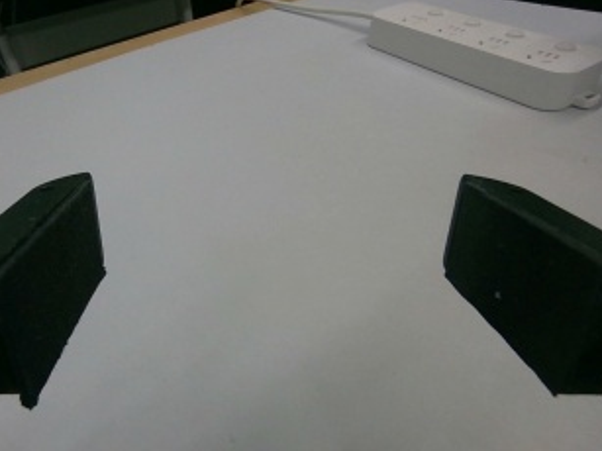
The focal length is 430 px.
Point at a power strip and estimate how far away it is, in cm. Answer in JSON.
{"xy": [538, 69], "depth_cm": 31.5}
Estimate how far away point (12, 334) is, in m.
0.069
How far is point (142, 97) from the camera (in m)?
0.393
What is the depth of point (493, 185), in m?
0.091
